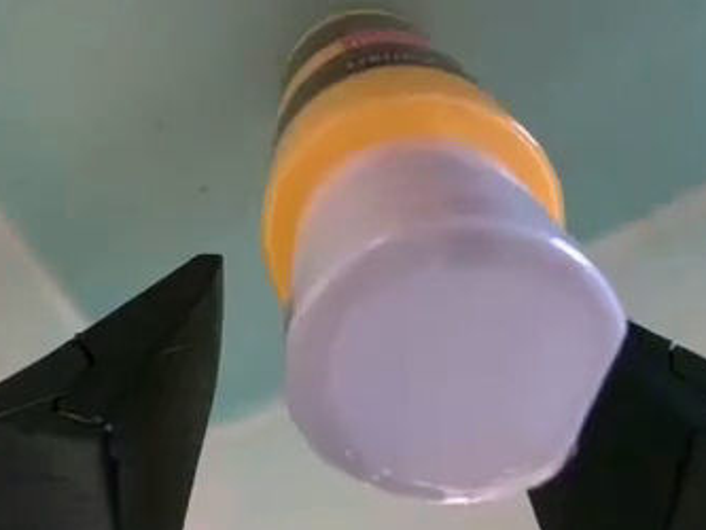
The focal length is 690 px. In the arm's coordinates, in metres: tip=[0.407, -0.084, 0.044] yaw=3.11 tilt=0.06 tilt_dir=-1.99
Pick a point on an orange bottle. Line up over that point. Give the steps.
Orange bottle: at (395, 181)
Where the gripper would land: (347, 285)
Error right in the image: about -0.001 m
Error up in the image: about 0.029 m
Image right, in the arm's axes = (cos(yaw), sin(yaw)) = (cos(3.11), sin(3.11)) = (-1.000, 0.032)
Image up, in the arm's axes = (-sin(yaw), cos(yaw)) = (-0.032, -1.000)
Move = error right * image right + error up * image up = -0.001 * (-1.000, 0.032) + 0.029 * (-0.032, -1.000) = (0.000, -0.029) m
New position = tip + move = (0.407, -0.084) + (0.000, -0.029) = (0.407, -0.113) m
Length of the move = sqrt(0.000^2 + (-0.029)^2) = 0.029 m
Lined up before the move (within 0.02 m)? 0.029 >= 0.02, so no
